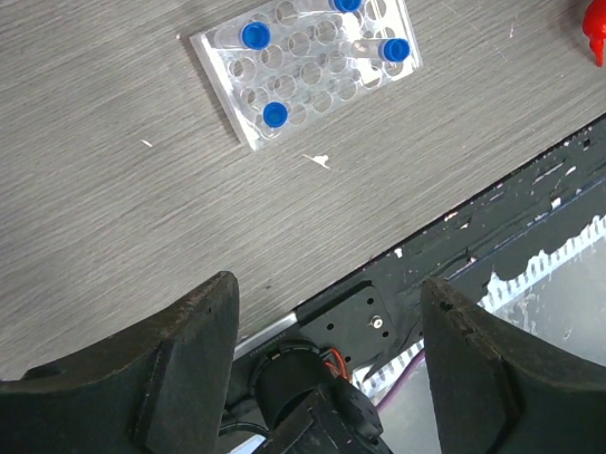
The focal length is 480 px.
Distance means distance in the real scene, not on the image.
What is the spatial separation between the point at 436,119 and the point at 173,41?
0.676 ft

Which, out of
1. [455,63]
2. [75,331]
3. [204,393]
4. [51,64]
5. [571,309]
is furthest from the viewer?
[571,309]

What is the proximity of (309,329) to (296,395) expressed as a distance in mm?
67

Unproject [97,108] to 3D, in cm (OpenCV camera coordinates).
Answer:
(-12.4, -7.2, 30.0)

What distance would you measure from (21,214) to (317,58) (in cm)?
20.8

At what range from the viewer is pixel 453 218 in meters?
0.418

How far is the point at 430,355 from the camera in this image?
129 mm

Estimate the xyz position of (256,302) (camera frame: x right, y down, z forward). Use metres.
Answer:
(-0.036, 0.059, 0.381)

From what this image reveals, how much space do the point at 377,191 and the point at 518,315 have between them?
0.226 m

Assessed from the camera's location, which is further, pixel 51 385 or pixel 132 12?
pixel 132 12

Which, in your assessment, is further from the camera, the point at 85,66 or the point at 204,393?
the point at 85,66

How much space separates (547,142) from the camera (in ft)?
1.405

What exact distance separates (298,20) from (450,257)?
9.64 inches

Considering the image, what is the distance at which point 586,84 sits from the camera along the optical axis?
422mm

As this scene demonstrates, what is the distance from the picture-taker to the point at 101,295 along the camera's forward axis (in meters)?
0.338

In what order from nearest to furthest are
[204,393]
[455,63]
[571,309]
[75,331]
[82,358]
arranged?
[82,358], [204,393], [75,331], [455,63], [571,309]

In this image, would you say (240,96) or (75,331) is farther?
(75,331)

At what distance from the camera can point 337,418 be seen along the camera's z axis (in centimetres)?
27.9

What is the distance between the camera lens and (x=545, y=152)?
0.434 m

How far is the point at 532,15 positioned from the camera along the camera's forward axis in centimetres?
38.0

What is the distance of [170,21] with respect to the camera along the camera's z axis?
0.297 m

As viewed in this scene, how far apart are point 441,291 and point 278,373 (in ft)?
0.887

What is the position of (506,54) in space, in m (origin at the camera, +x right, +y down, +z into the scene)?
(0.167, -0.142, 0.383)
